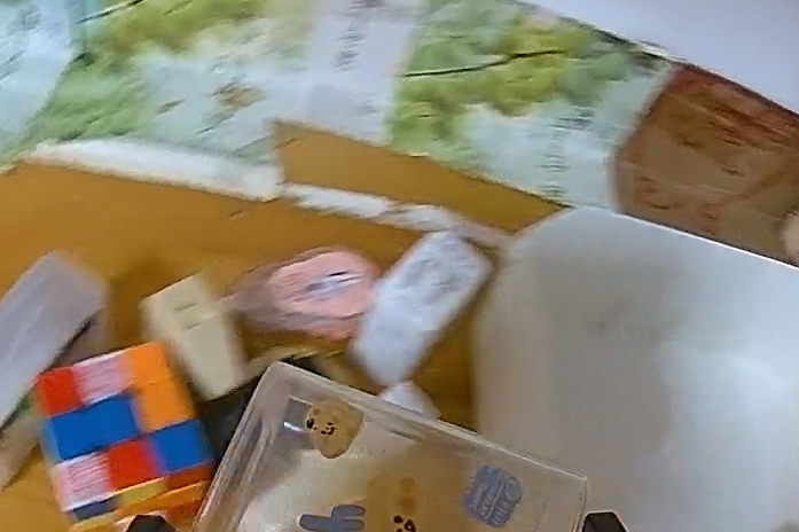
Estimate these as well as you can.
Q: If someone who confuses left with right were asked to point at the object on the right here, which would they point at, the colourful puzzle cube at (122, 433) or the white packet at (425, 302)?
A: The colourful puzzle cube.
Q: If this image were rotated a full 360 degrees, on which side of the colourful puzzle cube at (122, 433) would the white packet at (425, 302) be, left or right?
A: Right.
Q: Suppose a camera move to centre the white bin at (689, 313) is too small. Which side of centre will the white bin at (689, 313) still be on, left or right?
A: Right.
